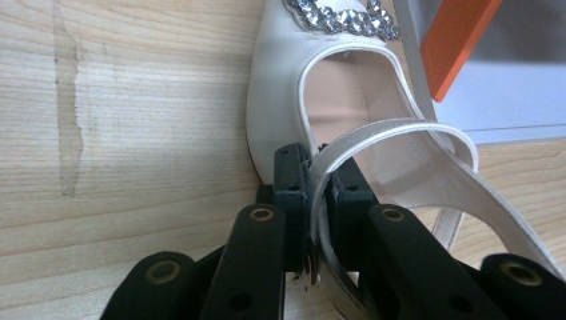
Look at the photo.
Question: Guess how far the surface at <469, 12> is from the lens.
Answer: 6.3 inches

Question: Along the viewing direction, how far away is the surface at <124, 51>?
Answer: 5.6 inches

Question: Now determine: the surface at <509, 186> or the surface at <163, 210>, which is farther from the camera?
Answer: the surface at <509, 186>

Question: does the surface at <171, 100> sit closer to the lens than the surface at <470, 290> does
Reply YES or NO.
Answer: NO

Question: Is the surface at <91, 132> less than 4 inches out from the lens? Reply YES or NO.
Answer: NO

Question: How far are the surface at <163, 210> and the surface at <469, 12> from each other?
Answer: 7.5 inches

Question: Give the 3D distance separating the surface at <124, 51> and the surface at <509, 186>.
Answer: 10.3 inches

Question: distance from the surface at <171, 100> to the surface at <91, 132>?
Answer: 1.5 inches

